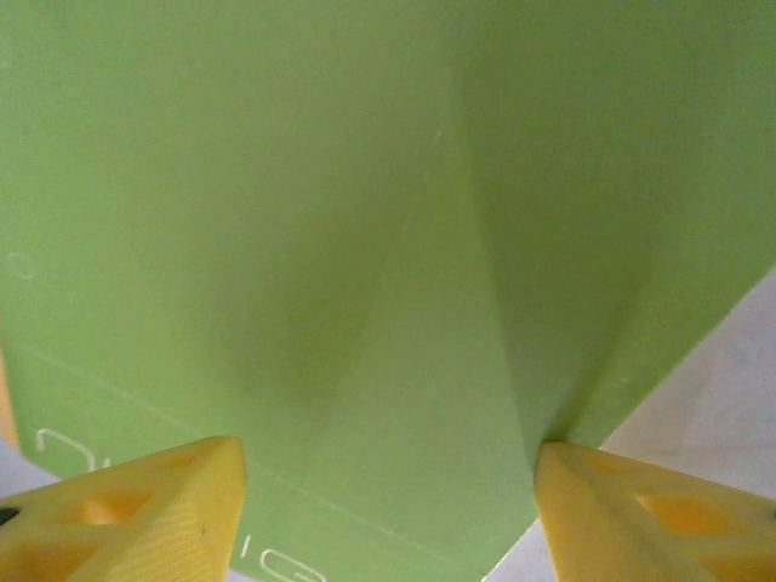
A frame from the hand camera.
Which horizontal and vertical shift centers the end effector on the green cover located at (x=365, y=218)? Answer: 0.5 centimeters to the left, then 4.7 centimeters up
In the direction the gripper is pointing, how far off is the green cover located at (x=365, y=218)? Answer: ~0.9 centimeters
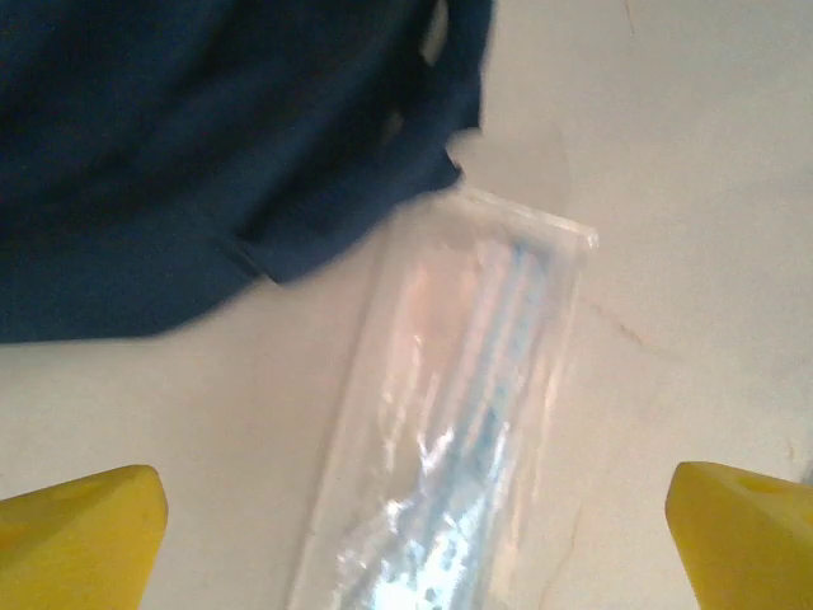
Which horizontal and vertical shift centers the end effector on the student bag located at (x=191, y=153)? Answer: 6.1 centimeters to the left, then 5.1 centimeters up
In the direction the gripper is pointing, how far off is the student bag located at (x=191, y=153)? Answer: ~6.9 centimeters
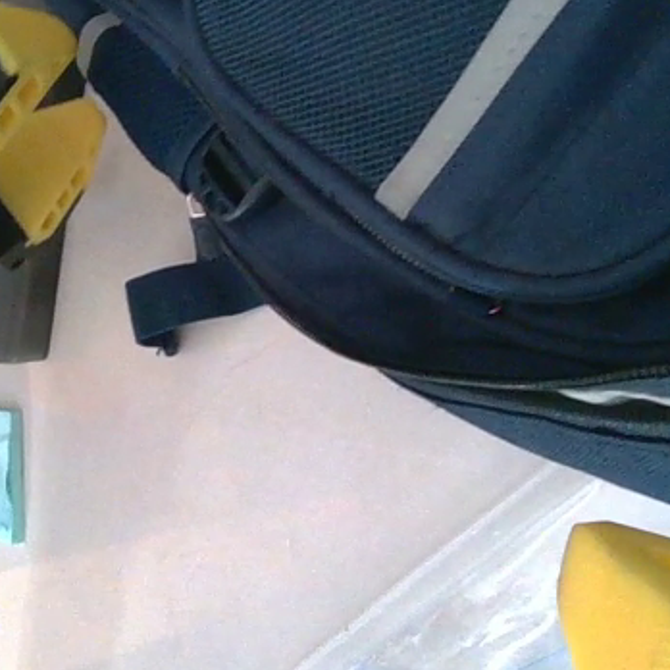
Which horizontal and vertical shift centers the end effector on the bag located at (x=457, y=54)? Answer: 4.0 centimeters to the right, then 4.4 centimeters up
In the direction the gripper is pointing, how far off is the bag located at (x=457, y=54)? Answer: ~9.8 centimeters
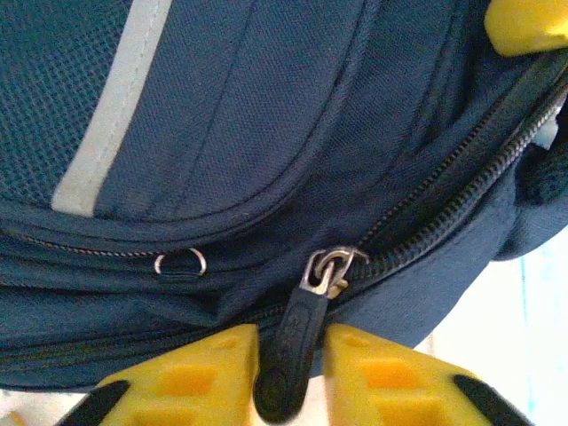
Which horizontal and vertical shift centers the end effector on the metal slider located at (x=330, y=269)? Answer: 1.0 centimeters to the right, then 2.0 centimeters up
In the direction the gripper is pointing, how far off is the student bag located at (x=267, y=106)? Answer: ~1.8 centimeters
